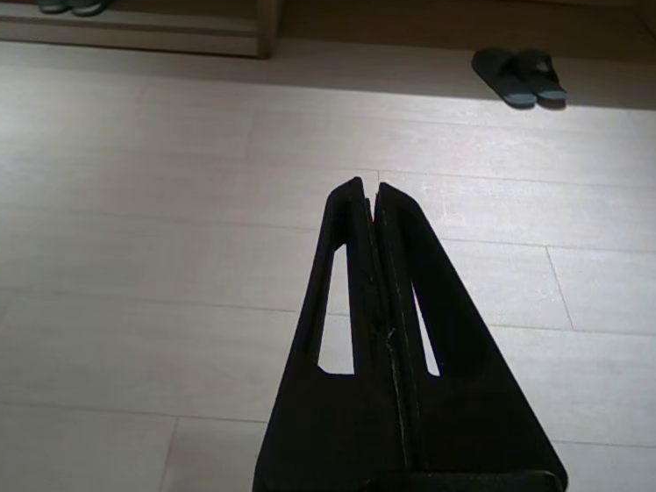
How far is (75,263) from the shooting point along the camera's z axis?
0.972 m

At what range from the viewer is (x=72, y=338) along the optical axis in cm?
87.0

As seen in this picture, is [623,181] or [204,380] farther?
[623,181]

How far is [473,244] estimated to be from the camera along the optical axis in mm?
1066

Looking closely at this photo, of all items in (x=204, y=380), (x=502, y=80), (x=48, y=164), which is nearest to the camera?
(x=204, y=380)

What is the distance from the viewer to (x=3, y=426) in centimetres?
76.4

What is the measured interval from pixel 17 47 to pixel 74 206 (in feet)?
2.278

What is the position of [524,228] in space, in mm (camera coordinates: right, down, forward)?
(384, -36, 1106)

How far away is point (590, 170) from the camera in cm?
124.5

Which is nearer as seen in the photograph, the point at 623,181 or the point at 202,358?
the point at 202,358

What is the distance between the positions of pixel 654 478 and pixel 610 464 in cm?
5.7

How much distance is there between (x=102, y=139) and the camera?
1.220 meters

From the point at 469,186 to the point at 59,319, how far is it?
811 millimetres

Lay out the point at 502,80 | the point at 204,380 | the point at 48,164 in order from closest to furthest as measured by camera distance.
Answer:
the point at 204,380, the point at 48,164, the point at 502,80

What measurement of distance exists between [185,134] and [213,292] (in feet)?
1.510

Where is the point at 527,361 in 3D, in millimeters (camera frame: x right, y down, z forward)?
(310, 179, 888)

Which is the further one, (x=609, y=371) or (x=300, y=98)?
(x=300, y=98)

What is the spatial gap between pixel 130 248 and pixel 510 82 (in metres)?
1.038

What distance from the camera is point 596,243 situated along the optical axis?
3.558 feet

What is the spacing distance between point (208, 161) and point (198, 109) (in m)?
0.206

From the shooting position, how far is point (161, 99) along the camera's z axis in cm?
134.5

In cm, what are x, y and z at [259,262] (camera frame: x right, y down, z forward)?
(-12.1, 2.8, 100.1)

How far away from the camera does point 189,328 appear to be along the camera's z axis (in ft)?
2.940
